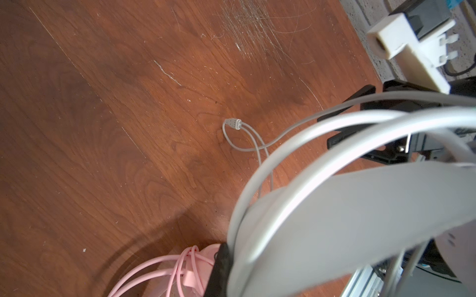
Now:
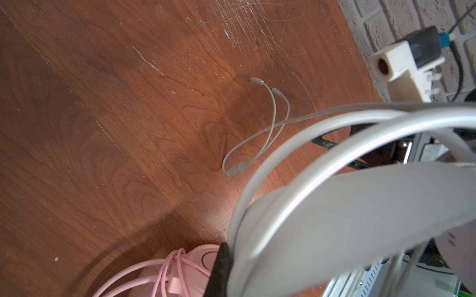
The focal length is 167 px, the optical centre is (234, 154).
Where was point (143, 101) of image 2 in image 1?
[163, 109]
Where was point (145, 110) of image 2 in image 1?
[164, 116]
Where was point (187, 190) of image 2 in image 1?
[200, 191]
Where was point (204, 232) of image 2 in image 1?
[216, 232]
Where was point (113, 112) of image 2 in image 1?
[137, 119]
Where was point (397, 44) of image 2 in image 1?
moved
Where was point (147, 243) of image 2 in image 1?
[163, 240]
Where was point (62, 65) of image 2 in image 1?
[95, 79]
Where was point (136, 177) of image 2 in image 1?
[155, 177]
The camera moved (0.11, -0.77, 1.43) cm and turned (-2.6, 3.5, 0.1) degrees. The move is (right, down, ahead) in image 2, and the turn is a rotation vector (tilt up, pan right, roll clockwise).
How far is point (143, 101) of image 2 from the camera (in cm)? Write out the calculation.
Match in image 1: (163, 109)
Lens distortion: small
Without the rotation = (163, 109) rotated by (2.6, -3.5, -0.1) degrees = (149, 99)
Disparity in x = 149 − 143 = 6 px, too small to triangulate
Depth ≈ 23.7 cm
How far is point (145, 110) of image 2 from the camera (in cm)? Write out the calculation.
Match in image 1: (164, 116)
Lens distortion: small
Without the rotation = (164, 116) rotated by (2.6, -3.5, -0.1) degrees = (151, 107)
Disparity in x = 151 − 145 = 6 px, too small to triangulate
Depth ≈ 23.7 cm
